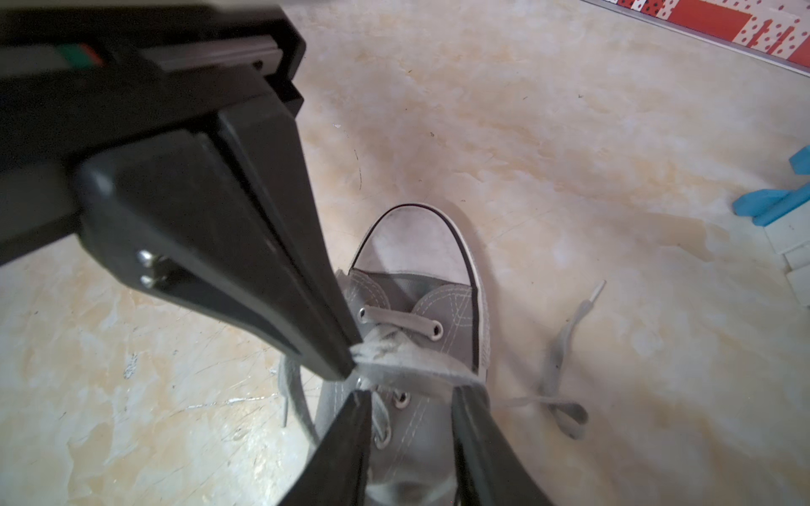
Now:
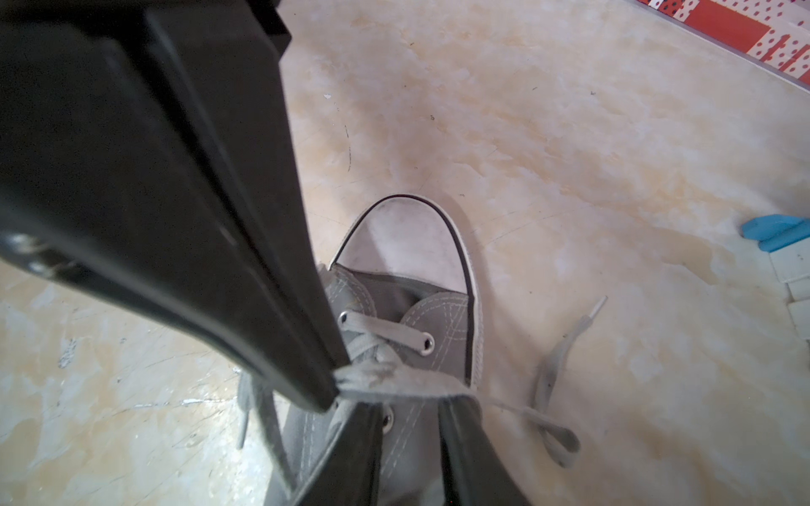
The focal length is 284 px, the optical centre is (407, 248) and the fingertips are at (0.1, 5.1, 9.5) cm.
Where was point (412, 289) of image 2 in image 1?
[420, 284]
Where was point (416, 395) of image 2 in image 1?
[416, 367]
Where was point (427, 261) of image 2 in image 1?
[432, 259]
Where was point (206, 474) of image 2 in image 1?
[251, 462]
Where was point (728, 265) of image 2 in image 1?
[723, 242]
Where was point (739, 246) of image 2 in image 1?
[733, 224]
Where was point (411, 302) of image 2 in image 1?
[420, 295]
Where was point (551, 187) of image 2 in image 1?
[546, 185]
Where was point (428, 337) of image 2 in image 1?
[437, 324]
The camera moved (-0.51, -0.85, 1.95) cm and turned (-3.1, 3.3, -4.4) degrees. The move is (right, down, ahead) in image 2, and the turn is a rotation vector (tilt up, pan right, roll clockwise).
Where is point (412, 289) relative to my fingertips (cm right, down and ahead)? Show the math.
Same point in image 1: (420, 284)
Lens distortion: small
Corrected for the turn = (420, 284) rotated by (3.1, -3.3, 4.4) degrees = (401, 269)
Shift in y = 269 - 289 = -20 px
Pixels from centre = 269 - 248 = 21 px
Depth = (focal length * move down - pixels from centre * move ahead) / shift = (284 * (-0.85) - 21 * 1.95) / (-20) = (-241.4 - 40.95) / (-20) = -282.35 / (-20) = 14.1 cm
Right of the camera = (x - centre x) * depth / focal length = (412 - 407) * 14.1 / 284 = 0.2 cm
Down from the camera = (y - centre y) * depth / focal length = (289 - 248) * 14.1 / 284 = 2.0 cm
Offset = (right, down, depth) - fingertips = (0.2, 2.0, 14.1) - (0.1, 5.1, 9.5) = (0.1, -3.1, 4.6) cm
Would closing now pinch that exact spot? no
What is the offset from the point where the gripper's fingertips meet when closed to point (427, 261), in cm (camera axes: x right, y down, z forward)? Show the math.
Same point in image 1: (432, 259)
Lens distortion: small
Corrected for the turn = (432, 259) rotated by (3.1, -3.3, 4.4) degrees = (415, 245)
Shift in y = 245 - 261 = -16 px
Pixels from centre = 245 - 248 = -3 px
Depth = (focal length * move down - pixels from centre * move ahead) / shift = (284 * (-0.85) - (-3) * 1.95) / (-16) = (-241.4 - (-5.85)) / (-16) = -235.55 / (-16) = 14.7 cm
Right of the camera = (x - centre x) * depth / focal length = (427 - 407) * 14.7 / 284 = 1.0 cm
Down from the camera = (y - centre y) * depth / focal length = (261 - 248) * 14.7 / 284 = 0.7 cm
Offset = (right, down, depth) - fingertips = (1.0, 0.7, 14.7) - (0.1, 5.1, 9.5) = (0.9, -4.4, 5.2) cm
Would closing now pinch that exact spot? no
